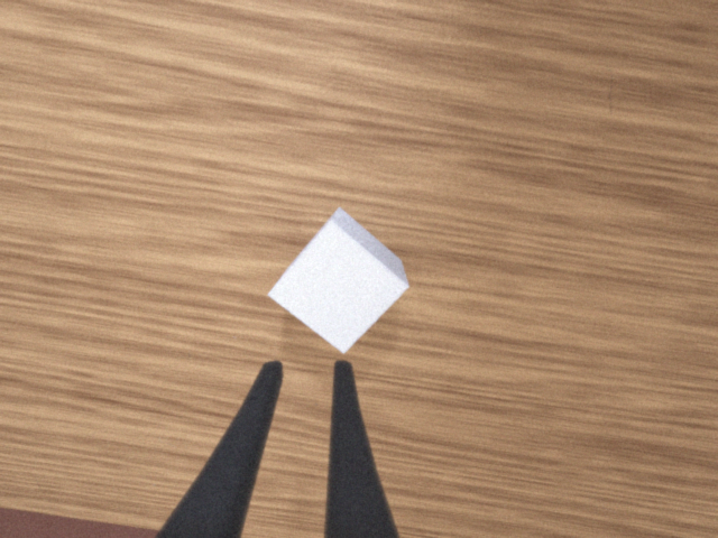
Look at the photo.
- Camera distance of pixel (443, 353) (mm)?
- about 200 millimeters
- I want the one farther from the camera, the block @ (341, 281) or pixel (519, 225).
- pixel (519, 225)
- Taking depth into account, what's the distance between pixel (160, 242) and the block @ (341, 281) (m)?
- about 0.105 meters
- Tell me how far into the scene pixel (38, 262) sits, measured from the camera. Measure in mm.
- about 191 millimeters
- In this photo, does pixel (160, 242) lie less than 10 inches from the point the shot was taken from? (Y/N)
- Y
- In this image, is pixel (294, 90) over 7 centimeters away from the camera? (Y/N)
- Y
